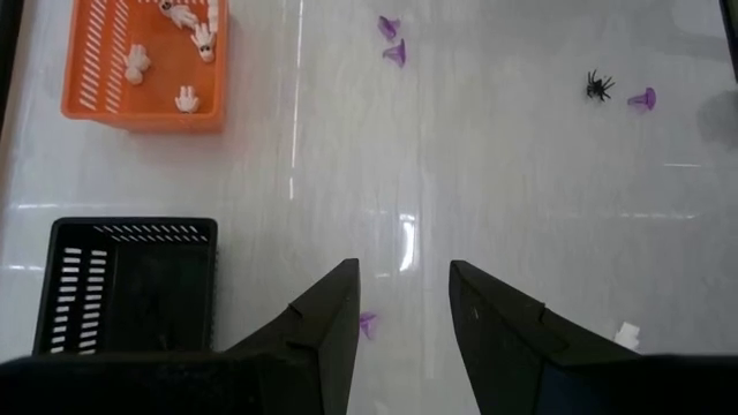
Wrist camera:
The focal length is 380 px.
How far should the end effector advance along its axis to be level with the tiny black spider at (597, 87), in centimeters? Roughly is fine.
Around 31 centimeters forward.
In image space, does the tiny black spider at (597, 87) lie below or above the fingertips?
The tiny black spider at (597, 87) appears above the fingertips in the image.
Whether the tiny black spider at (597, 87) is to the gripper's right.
Yes
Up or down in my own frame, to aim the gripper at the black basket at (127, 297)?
Shift down.
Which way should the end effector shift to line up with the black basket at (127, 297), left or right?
Easy: left.
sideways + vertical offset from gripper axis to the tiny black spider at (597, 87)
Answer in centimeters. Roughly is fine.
Shift 22 centimeters right and 5 centimeters up.
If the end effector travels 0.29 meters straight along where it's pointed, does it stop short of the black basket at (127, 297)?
No
